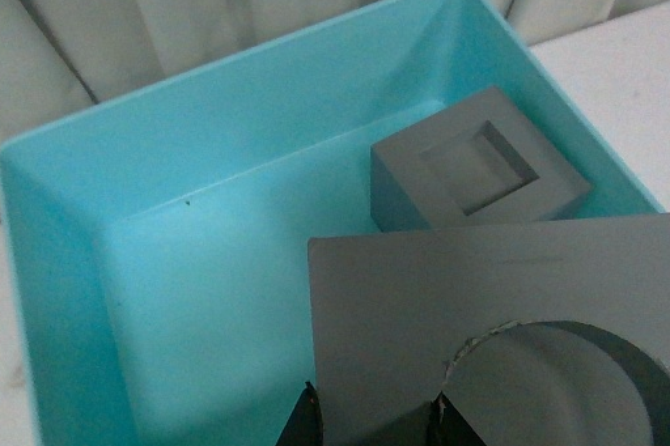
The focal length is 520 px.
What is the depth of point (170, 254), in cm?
37.7
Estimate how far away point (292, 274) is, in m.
0.363
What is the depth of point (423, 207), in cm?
28.4
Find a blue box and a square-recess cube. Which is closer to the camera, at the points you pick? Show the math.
Blue box: at (162, 211), depth ≈ 39.2 cm
Square-recess cube: at (474, 165), depth ≈ 30.4 cm
Comparison: 30.4 < 39.2
Answer: square-recess cube
